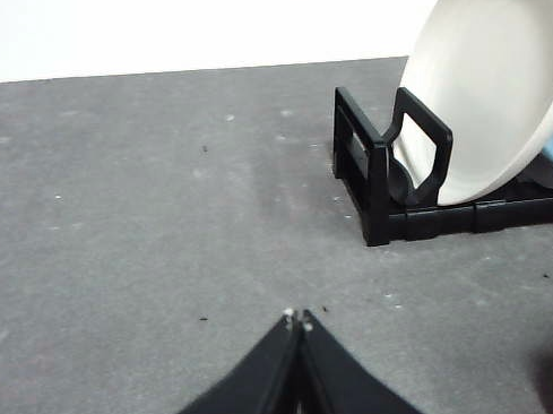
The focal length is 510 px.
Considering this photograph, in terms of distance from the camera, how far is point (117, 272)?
0.351 m

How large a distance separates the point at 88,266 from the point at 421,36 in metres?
0.331

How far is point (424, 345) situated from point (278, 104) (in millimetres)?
409

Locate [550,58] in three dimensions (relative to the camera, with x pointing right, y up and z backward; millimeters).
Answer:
(179, 98, -334)

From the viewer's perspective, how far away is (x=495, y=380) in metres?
0.257

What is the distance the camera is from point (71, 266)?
35.8 centimetres

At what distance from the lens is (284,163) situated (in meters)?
0.487

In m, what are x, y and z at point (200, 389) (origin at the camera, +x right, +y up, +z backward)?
(-0.039, -0.093, -0.262)

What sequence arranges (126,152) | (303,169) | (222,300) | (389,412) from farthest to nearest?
1. (126,152)
2. (303,169)
3. (222,300)
4. (389,412)

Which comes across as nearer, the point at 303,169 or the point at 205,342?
the point at 205,342

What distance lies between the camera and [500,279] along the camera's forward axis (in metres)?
0.327

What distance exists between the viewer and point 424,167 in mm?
412

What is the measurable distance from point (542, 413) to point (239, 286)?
183 mm

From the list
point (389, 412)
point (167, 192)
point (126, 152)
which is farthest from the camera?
point (126, 152)

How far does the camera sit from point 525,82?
35.2 centimetres

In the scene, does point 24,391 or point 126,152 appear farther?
point 126,152

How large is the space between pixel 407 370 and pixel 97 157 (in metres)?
0.371

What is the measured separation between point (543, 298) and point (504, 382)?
0.079 m

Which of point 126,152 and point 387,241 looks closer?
point 387,241

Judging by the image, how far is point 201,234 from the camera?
386 millimetres

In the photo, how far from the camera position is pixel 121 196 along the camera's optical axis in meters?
0.442

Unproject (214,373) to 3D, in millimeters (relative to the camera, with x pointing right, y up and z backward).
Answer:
(-33, -88, -270)

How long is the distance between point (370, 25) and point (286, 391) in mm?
758
